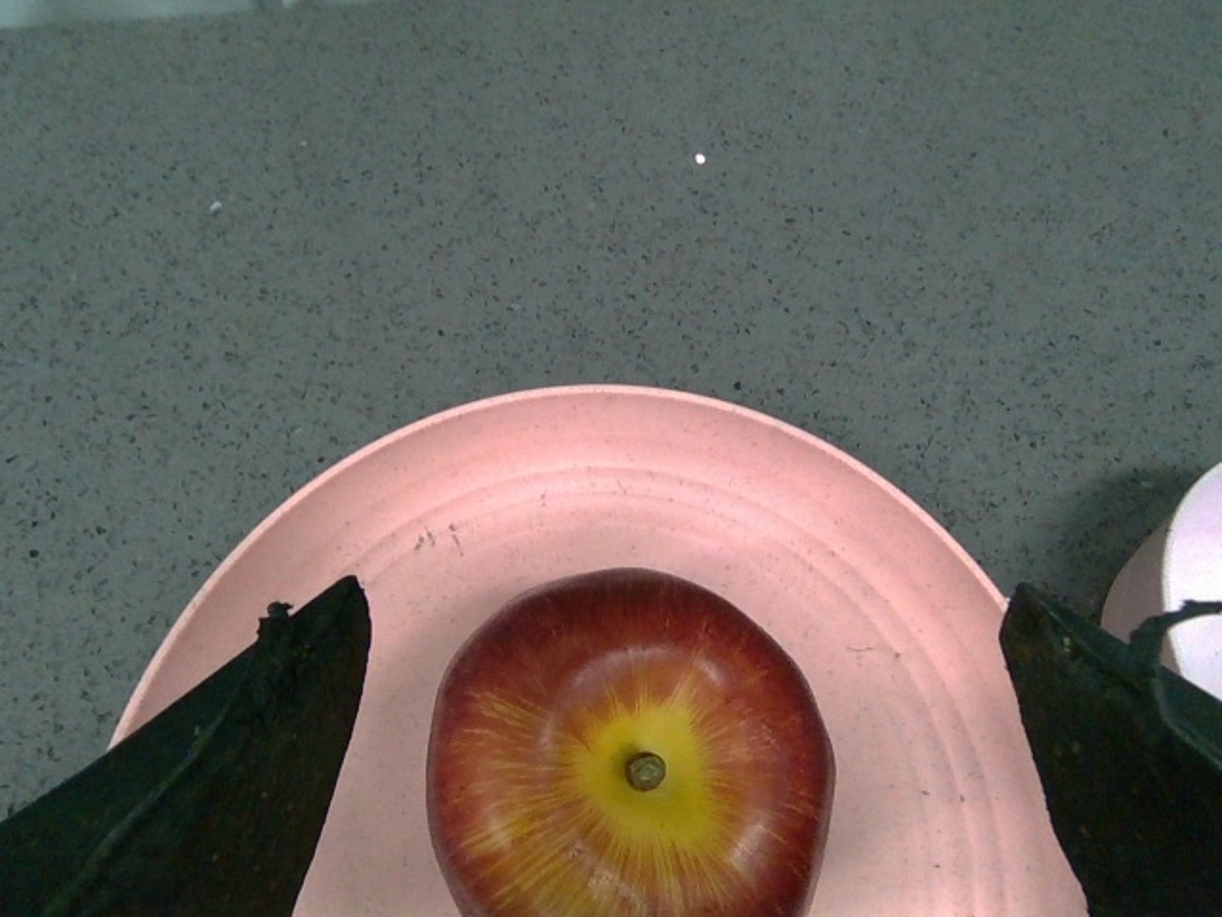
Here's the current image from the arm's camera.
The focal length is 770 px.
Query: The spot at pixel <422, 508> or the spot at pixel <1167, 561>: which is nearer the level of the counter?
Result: the spot at pixel <422, 508>
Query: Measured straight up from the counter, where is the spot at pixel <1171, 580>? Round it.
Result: 2 inches
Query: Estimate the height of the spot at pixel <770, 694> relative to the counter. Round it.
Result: 3 inches
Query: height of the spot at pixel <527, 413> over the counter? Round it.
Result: 1 inch
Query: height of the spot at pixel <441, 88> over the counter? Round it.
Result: 0 inches
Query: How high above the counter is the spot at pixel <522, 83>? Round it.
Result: 0 inches
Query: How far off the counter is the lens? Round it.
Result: 8 inches
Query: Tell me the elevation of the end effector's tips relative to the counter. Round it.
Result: 4 inches
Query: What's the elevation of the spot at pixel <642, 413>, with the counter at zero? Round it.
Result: 1 inch
